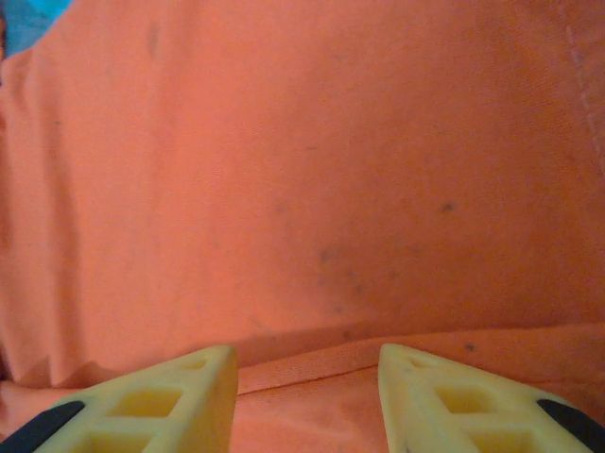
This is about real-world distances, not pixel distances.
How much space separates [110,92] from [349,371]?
170 millimetres

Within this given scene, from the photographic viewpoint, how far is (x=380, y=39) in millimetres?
97

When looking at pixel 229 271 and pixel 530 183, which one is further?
pixel 229 271

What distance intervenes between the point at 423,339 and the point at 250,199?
0.071m

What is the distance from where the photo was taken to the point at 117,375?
0.194 metres

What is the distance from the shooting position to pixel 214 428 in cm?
7.3

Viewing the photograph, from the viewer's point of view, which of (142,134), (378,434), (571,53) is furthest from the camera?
(142,134)

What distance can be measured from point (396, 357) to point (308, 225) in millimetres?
48

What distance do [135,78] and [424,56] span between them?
133 millimetres

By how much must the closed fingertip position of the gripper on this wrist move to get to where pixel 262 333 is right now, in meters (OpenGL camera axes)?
(-0.016, -0.004, -0.036)

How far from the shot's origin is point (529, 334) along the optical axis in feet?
0.266

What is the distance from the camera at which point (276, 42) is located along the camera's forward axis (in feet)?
0.387

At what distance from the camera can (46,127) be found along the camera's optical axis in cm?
23.0

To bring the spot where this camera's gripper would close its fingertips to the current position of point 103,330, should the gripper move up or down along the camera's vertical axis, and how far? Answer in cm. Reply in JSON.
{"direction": "down", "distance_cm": 2.4}

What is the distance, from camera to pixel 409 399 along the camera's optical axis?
0.224 ft

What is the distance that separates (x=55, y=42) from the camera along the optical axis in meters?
0.215

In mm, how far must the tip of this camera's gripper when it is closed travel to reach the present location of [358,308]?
22

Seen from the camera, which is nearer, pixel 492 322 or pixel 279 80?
pixel 492 322

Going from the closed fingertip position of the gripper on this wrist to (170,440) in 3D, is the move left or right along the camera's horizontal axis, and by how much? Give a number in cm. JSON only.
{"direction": "left", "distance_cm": 2.0}

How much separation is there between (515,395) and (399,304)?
0.123ft

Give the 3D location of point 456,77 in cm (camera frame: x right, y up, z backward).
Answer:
(3.5, 3.4, -8.7)

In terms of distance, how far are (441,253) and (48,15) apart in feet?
0.858

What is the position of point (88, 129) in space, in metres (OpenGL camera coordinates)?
(-0.117, 0.051, -0.197)

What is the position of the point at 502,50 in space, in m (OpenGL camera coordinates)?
(0.043, 0.038, -0.081)

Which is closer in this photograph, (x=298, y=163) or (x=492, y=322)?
(x=492, y=322)

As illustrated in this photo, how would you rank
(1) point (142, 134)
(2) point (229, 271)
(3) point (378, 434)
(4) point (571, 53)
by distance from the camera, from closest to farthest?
1. (4) point (571, 53)
2. (3) point (378, 434)
3. (2) point (229, 271)
4. (1) point (142, 134)

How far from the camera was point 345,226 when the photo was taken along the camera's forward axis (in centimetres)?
10.7
